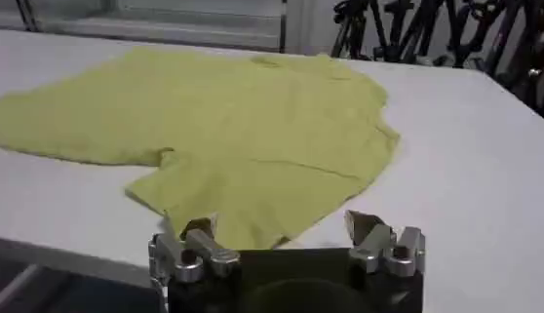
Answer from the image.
**Question:** I want to know how far point (40, 39) is from the shirt @ (223, 129). Answer in m. Leave out the unit.
**Answer:** 0.676

**Question:** Distance of the shirt @ (223, 129) from the lens in m? Leave out the unit.
**Answer:** 0.401

**Question:** Give me the depth of point (394, 216). Answer in m. Leave out the unit.
**Answer:** 0.275

**Question:** Range to point (508, 23) in m? Leave out the unit.
**Answer:** 1.085

**Question:** What's the camera depth reading for point (490, 244) in m? Leave out the unit.
**Answer:** 0.251

**Question:** How far does point (490, 244) sit from point (392, 34) in m? Leave out the unit.
**Answer:** 1.100

